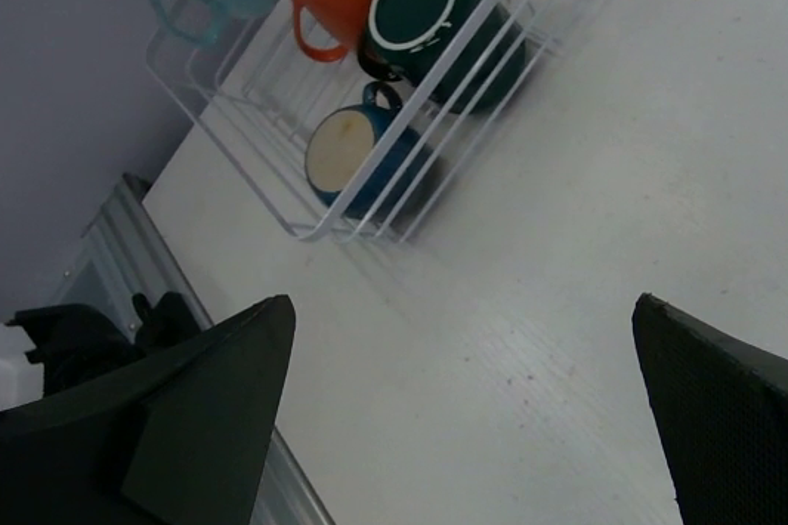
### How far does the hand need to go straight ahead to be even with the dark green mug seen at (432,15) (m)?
0.253

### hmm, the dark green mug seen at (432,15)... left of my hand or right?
left

